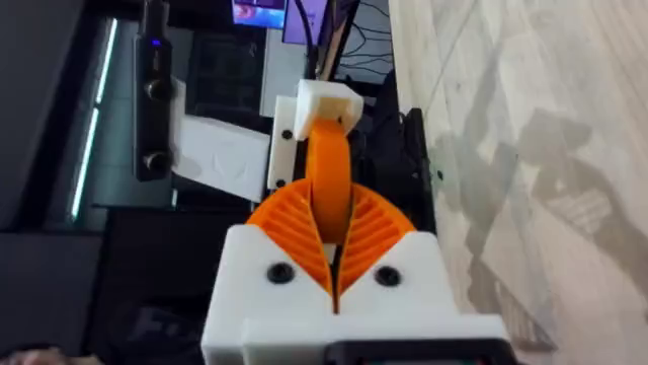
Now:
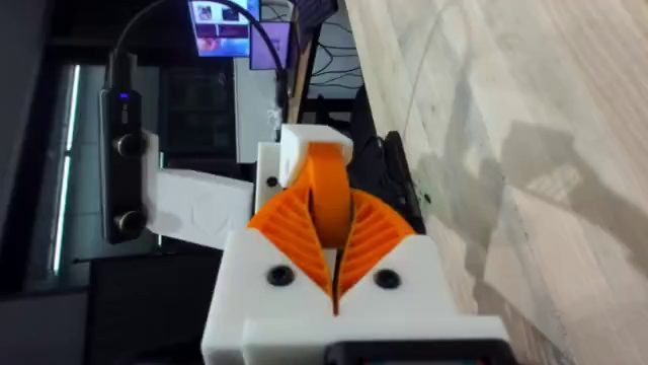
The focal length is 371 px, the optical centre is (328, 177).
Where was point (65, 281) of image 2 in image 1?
[81, 224]
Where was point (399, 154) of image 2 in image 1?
[418, 131]
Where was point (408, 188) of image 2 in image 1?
[422, 164]
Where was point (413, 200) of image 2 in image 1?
[426, 176]
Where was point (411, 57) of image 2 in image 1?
[443, 34]
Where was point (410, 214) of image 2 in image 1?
[421, 189]
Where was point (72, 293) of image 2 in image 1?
[87, 236]
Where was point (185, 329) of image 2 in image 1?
[190, 285]
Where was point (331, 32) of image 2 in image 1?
[367, 14]
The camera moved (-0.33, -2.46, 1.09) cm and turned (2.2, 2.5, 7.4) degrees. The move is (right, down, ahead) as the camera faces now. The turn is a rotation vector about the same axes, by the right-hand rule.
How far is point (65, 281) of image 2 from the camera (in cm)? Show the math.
In image 1: (81, 224)
Lens distortion: small
With the camera's turn undone = (81, 224) rotated by (-2.2, -2.5, -7.4) degrees = (64, 274)
Shift in y = 274 - 281 = -7 px, too small to triangulate
Depth ≈ 261.8 cm
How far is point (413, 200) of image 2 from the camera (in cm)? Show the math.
In image 1: (426, 176)
Lens distortion: small
With the camera's turn undone = (426, 176) rotated by (-2.2, -2.5, -7.4) degrees = (409, 179)
Shift in y = 179 - 200 = -21 px
Pixels from centre = 179 - 177 = 2 px
Depth = (focal length * move down - pixels from centre * move ahead) / shift = (371 * (-2.46) - 2 * 1.09) / (-21) = (-912.66 - 2.18) / (-21) = -914.84 / (-21) = 43.6 cm
